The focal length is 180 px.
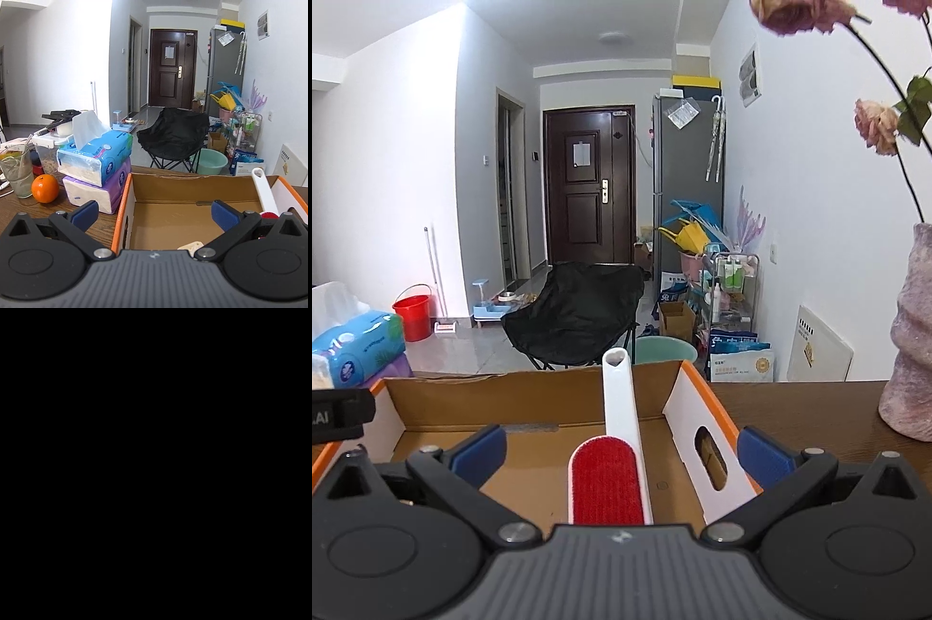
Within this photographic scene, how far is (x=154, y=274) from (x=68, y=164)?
287 millimetres

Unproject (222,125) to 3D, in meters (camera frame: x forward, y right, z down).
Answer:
(2.405, 0.983, -0.415)

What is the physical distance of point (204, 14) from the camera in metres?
3.097

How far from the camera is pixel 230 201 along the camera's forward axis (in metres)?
0.348

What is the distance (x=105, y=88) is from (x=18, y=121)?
2403mm

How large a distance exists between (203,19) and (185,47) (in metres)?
0.905

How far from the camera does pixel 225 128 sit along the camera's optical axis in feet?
7.328

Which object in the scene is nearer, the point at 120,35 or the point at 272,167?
the point at 272,167

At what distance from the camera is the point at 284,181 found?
0.302 meters

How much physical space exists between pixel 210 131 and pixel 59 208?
7.907 feet

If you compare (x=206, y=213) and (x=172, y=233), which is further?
(x=206, y=213)

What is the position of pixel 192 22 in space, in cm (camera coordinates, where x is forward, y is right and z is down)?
(336.2, 93.3, -319.9)

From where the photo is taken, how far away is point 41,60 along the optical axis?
2358 millimetres

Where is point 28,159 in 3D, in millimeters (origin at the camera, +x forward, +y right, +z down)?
(329, -283, 11)

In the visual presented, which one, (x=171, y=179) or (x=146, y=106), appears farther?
(x=146, y=106)

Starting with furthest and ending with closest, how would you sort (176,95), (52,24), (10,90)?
(176,95) > (10,90) > (52,24)

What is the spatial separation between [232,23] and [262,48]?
1041 millimetres

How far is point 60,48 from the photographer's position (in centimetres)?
220.8

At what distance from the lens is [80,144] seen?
0.928 ft

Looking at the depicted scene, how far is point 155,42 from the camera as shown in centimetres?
382.9

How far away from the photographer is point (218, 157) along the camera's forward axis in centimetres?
183.2

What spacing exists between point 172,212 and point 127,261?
287 mm

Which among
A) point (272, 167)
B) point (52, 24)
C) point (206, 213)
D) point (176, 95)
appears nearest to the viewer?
point (206, 213)
